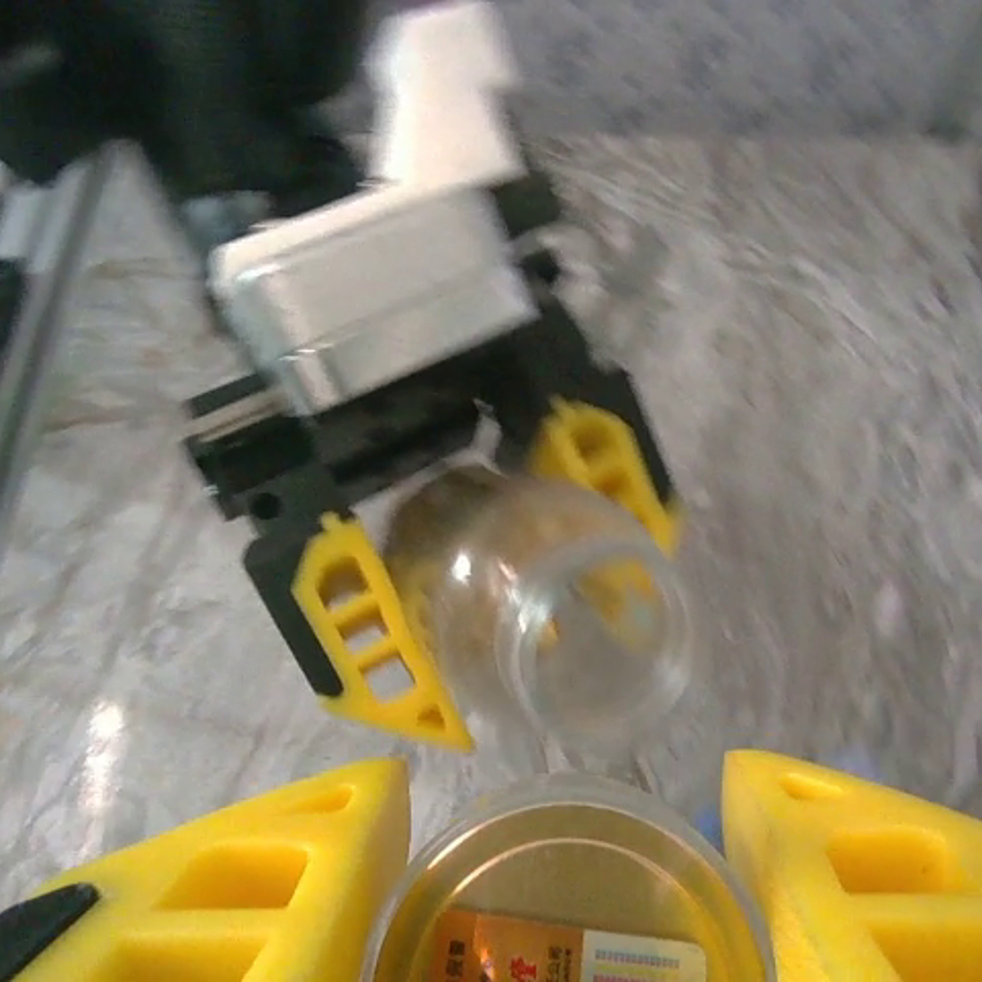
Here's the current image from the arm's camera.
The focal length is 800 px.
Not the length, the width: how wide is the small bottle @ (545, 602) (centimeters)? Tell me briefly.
To fit around the small bottle @ (545, 602), the fingers should spread 5.0 cm.
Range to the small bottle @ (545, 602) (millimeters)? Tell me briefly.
The small bottle @ (545, 602) is at a depth of 141 mm.
